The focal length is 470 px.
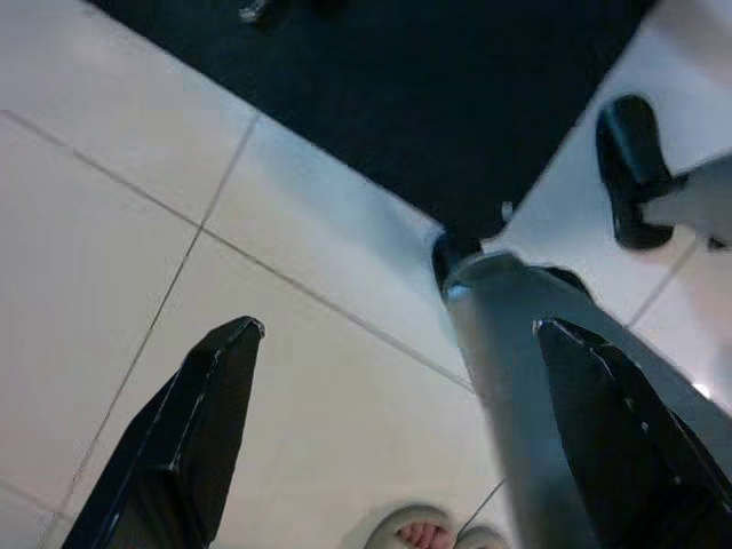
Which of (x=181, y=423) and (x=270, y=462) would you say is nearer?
(x=181, y=423)

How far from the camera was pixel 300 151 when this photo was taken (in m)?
0.617

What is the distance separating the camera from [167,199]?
0.649 meters

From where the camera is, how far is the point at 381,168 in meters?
0.613

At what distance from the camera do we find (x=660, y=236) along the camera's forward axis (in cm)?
59.7

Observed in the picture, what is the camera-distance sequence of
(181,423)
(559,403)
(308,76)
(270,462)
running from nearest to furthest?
(181,423) → (559,403) → (308,76) → (270,462)

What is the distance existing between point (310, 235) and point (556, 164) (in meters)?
0.338

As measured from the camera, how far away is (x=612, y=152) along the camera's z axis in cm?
58.0

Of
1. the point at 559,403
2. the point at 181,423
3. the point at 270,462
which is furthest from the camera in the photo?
the point at 270,462

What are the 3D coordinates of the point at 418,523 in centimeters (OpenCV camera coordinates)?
(7.8, 41.3, 75.1)

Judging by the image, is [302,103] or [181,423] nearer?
[181,423]

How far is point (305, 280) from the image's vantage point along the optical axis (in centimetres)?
66.3

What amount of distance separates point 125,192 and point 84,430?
1.340 feet

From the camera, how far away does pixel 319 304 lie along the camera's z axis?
671 mm

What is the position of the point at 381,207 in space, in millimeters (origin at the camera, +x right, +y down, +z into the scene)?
(15, -85, 629)

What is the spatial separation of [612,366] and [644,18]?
0.626 meters

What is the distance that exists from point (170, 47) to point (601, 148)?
0.565 m

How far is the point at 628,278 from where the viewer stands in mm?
632

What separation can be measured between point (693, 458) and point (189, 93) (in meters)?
0.665

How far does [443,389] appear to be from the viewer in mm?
692

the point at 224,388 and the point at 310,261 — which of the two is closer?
the point at 224,388

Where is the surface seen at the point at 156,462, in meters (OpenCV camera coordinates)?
(-0.030, 0.027, 0.065)

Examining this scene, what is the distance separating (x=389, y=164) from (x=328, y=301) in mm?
211
